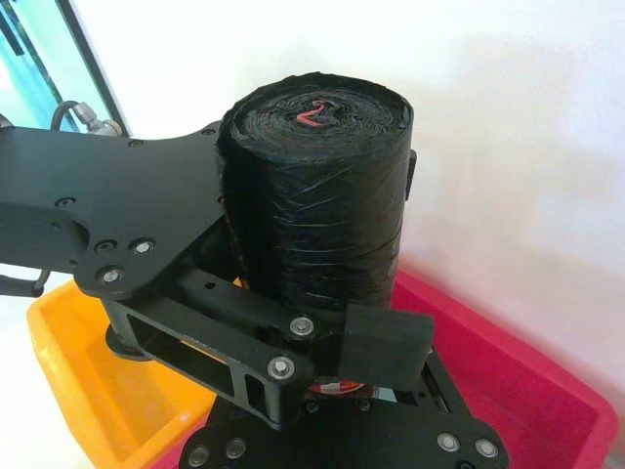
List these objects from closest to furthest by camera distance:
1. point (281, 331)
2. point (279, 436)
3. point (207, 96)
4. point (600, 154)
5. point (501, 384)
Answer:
point (281, 331) → point (279, 436) → point (600, 154) → point (501, 384) → point (207, 96)

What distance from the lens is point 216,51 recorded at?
1.255 ft

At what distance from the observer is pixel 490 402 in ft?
0.933

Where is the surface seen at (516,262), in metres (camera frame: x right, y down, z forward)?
(0.130, 0.018, 0.246)

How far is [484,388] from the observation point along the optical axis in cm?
28.3

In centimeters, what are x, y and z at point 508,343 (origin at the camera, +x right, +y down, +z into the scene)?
(13.4, 7.5, 26.3)

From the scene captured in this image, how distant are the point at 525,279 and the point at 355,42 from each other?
0.628 feet

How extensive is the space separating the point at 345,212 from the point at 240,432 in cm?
6.6

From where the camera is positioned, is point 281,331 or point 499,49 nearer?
point 281,331

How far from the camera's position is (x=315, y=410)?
106 millimetres

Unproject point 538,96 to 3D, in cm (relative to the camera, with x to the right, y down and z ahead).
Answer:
(10.9, -6.7, 18.5)

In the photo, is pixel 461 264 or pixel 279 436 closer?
pixel 279 436

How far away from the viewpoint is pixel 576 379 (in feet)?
0.794

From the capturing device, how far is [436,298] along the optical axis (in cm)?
29.3

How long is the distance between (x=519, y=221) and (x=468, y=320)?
86mm

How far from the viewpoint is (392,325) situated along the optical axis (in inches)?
3.56

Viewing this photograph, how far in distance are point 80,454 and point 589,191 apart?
0.385 m

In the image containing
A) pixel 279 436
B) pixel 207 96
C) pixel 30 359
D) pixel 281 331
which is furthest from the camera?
pixel 207 96

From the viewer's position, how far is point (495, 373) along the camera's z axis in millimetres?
268

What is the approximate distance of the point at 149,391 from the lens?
0.334 m

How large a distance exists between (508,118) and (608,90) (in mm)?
46

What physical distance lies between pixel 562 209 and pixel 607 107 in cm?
5.7

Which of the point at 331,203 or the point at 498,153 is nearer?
the point at 331,203
